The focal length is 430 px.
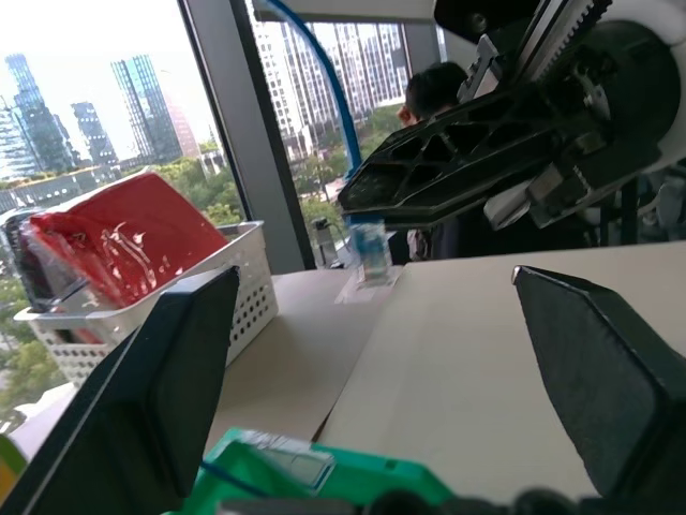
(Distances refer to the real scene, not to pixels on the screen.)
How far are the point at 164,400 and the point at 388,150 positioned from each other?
0.094 metres

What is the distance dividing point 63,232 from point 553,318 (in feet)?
1.808

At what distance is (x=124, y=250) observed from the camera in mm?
522

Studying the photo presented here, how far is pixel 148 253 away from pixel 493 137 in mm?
512

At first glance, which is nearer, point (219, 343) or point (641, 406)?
point (641, 406)

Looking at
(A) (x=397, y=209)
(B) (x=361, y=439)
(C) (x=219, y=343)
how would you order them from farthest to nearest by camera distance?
(B) (x=361, y=439) → (A) (x=397, y=209) → (C) (x=219, y=343)

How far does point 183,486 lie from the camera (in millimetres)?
71

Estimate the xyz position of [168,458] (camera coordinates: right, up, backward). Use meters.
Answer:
(-0.028, -0.032, -0.067)

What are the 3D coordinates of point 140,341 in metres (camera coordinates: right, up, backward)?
(-0.032, -0.013, -0.068)

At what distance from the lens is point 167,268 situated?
0.547 metres

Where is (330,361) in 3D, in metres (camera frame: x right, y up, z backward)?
(-0.014, -0.124, -0.513)

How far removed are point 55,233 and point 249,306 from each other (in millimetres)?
249

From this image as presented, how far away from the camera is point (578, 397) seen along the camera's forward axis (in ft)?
0.258

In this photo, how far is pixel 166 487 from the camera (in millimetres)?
71

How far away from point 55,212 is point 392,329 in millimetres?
430

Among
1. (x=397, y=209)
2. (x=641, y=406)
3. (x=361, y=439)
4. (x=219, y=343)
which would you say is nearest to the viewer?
(x=641, y=406)

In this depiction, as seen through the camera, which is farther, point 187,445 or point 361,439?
point 361,439

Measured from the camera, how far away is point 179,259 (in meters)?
0.564

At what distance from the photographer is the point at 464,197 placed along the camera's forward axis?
119 mm

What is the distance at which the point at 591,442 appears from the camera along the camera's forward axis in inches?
2.92

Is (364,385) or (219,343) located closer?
(219,343)

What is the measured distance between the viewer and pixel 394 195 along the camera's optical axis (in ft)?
0.390

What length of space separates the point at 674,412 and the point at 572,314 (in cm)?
2.4
